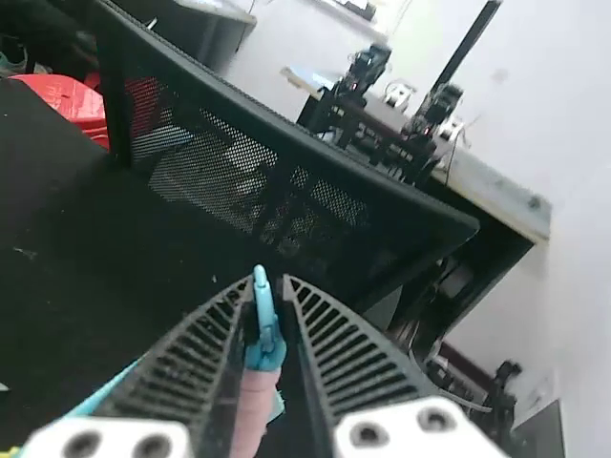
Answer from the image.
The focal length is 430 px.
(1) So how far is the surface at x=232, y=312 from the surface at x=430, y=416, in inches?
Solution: approx 2.1 in
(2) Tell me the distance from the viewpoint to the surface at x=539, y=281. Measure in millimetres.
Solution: Estimated at 1648 mm.
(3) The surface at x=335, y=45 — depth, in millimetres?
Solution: The surface at x=335, y=45 sits about 2211 mm away.
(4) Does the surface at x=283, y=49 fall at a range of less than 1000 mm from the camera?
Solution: no
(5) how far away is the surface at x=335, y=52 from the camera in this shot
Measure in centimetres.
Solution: The surface at x=335, y=52 sits about 222.0 cm away.
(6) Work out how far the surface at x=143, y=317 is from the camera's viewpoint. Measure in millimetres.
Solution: The camera is 429 mm from the surface at x=143, y=317.
